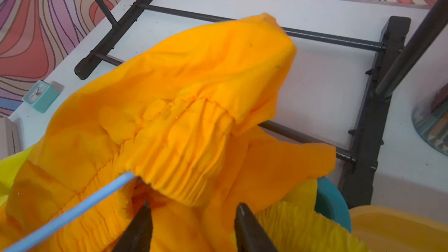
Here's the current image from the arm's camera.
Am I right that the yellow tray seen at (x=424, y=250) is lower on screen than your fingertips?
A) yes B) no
A

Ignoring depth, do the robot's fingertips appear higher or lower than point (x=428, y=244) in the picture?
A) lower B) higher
B

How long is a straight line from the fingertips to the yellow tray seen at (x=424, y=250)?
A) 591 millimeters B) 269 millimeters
B

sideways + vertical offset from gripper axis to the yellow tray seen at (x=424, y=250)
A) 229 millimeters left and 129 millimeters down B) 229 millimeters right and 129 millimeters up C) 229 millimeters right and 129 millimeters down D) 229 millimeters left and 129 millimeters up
C

